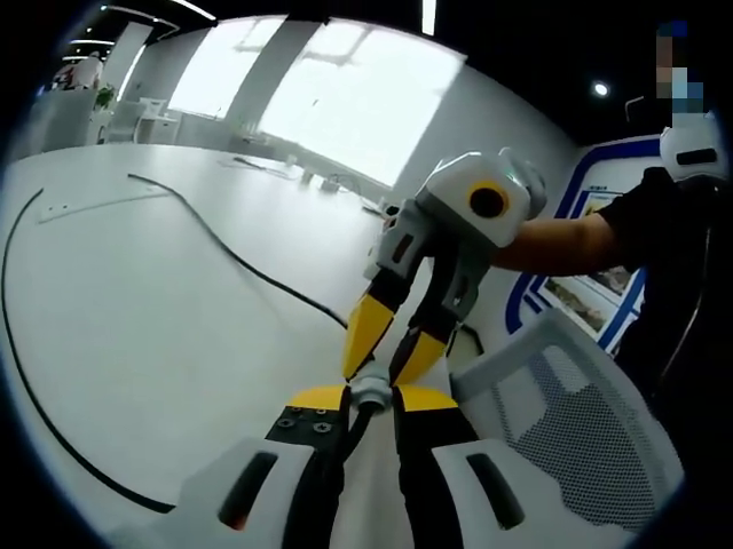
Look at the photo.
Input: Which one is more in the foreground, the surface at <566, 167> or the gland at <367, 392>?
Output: The gland at <367, 392>.
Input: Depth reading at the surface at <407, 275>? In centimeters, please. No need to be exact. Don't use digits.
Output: Sixteen centimetres.
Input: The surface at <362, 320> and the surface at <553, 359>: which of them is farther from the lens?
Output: The surface at <553, 359>.
